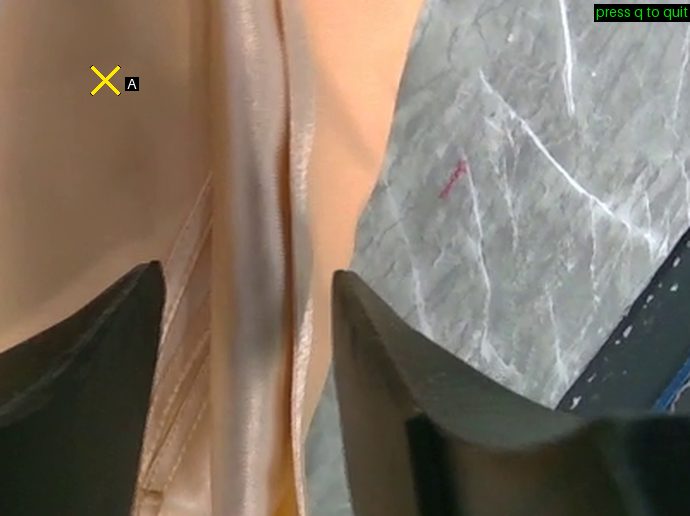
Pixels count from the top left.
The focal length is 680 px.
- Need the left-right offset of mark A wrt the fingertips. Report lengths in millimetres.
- Maybe 32 millimeters to the left.
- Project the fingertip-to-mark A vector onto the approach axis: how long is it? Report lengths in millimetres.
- 35 millimeters forward.
